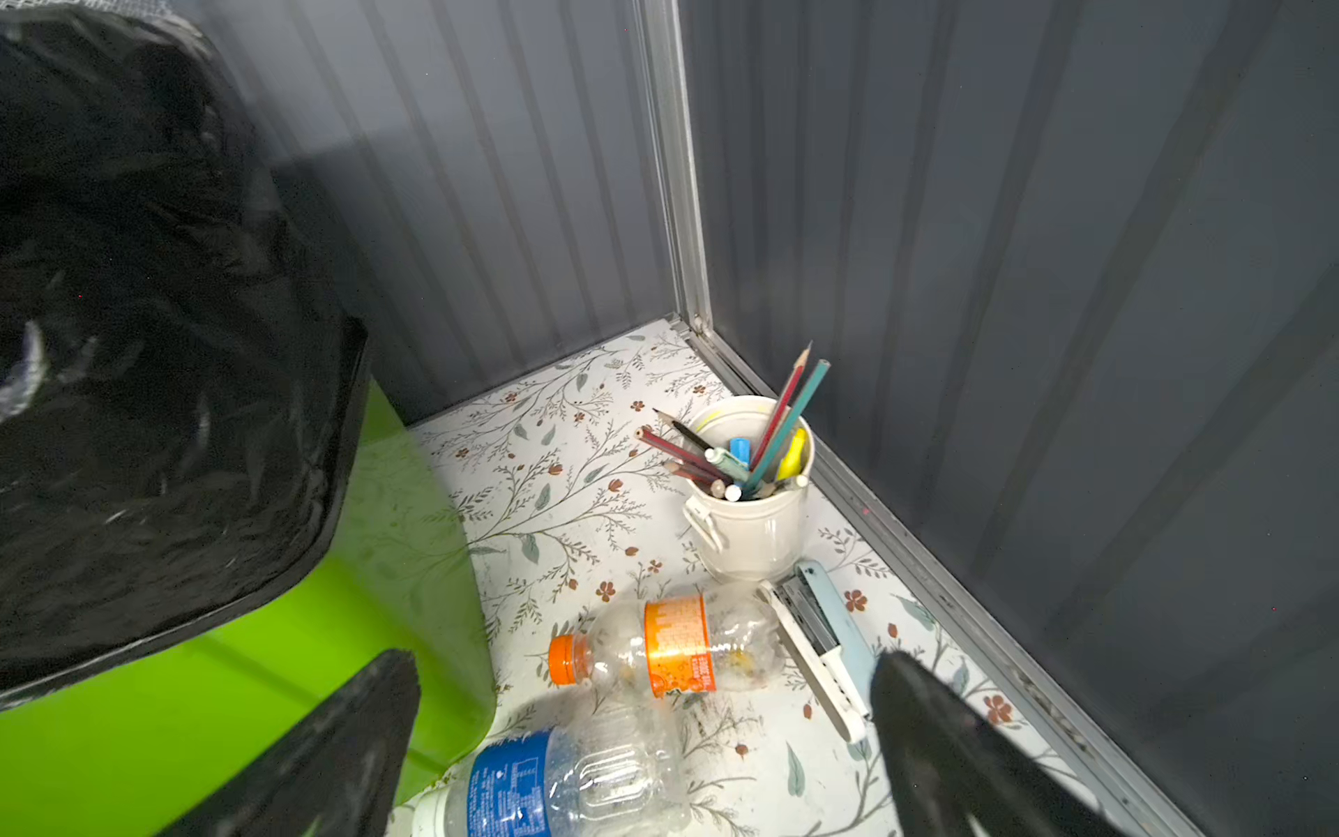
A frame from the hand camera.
Q: how far apart the orange-label bottle @ (x=676, y=617) and the pencil cup @ (x=750, y=536)
In m, please. Return JSON.
A: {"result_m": 0.072}
Q: The orange-label bottle @ (x=676, y=617): how wide in m? Return JSON.
A: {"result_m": 0.040}
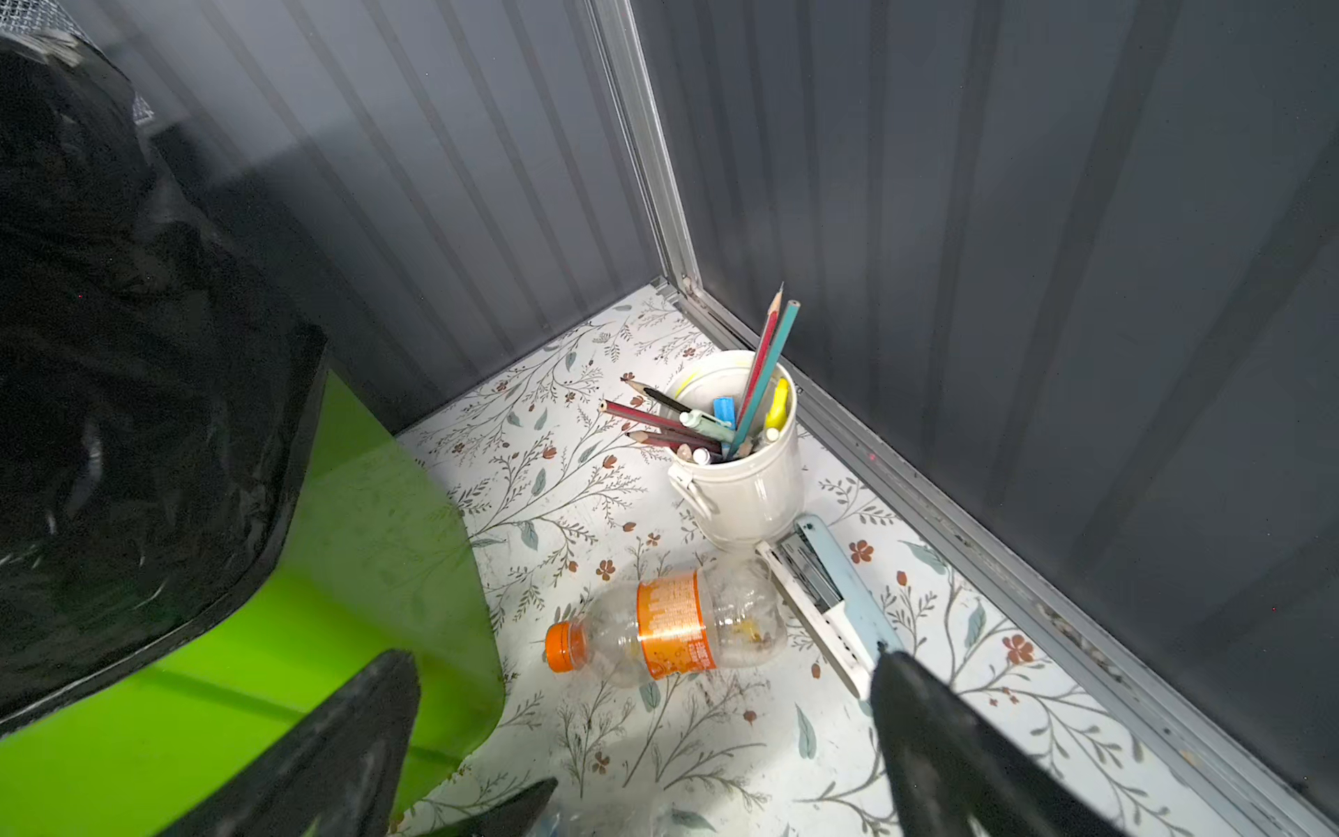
Q: how far apart the orange-label bottle @ (x=671, y=629) and the pencil cup @ (x=746, y=495)
In m, please. Return JSON.
A: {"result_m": 0.090}
